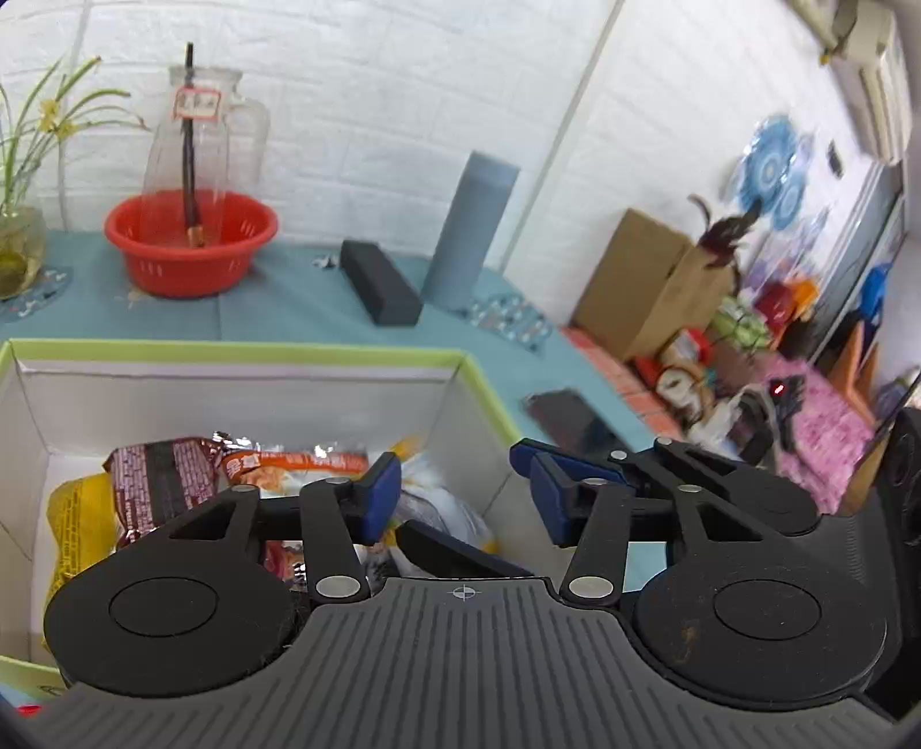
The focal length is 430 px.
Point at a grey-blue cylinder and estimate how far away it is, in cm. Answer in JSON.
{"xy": [487, 180], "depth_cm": 43.4}
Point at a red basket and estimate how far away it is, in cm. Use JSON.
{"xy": [164, 271], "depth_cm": 30.8}
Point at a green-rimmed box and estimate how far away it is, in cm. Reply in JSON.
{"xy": [231, 381], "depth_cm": 20.6}
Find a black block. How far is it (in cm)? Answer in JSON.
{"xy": [391, 302], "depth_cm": 42.2}
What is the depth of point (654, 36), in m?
0.51
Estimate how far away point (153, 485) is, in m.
0.14
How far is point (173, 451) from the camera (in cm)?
16.6
